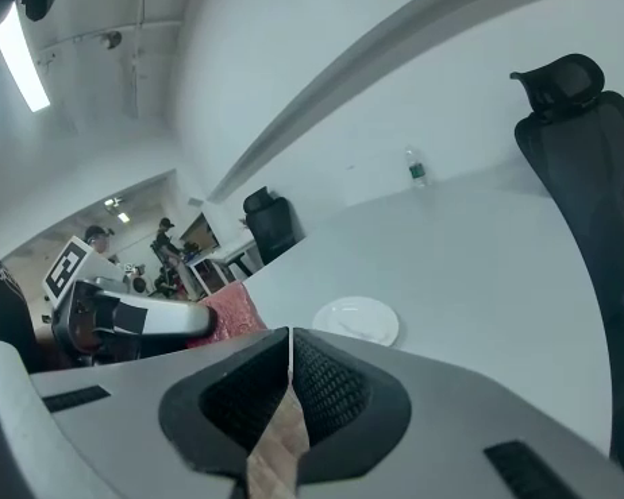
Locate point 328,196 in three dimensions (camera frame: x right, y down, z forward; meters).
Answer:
(0.121, -0.372, 1.396)

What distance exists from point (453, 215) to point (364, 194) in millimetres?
723

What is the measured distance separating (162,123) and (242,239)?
2.265 meters

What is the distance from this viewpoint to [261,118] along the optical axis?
1.180 meters

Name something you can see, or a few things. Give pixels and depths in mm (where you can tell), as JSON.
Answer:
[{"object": "plate", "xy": [354, 320], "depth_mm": 352}, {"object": "meat", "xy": [231, 312]}]

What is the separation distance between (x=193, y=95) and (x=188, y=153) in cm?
90.8

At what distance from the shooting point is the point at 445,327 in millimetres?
256

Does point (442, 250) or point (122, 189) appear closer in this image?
point (442, 250)

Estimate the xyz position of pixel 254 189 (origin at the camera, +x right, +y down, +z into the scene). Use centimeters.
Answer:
(-57.8, -60.8, 195.0)

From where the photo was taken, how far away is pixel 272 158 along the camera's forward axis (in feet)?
5.073

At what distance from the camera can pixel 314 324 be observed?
0.380m

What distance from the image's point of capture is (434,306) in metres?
0.298

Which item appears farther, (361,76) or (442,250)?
(361,76)

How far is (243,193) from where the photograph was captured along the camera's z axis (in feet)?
6.982

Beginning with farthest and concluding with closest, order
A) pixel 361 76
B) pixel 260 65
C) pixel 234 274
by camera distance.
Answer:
pixel 234 274 → pixel 260 65 → pixel 361 76

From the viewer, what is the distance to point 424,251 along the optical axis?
1.473ft

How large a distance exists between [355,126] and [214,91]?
1300mm

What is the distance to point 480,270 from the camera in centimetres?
30.6
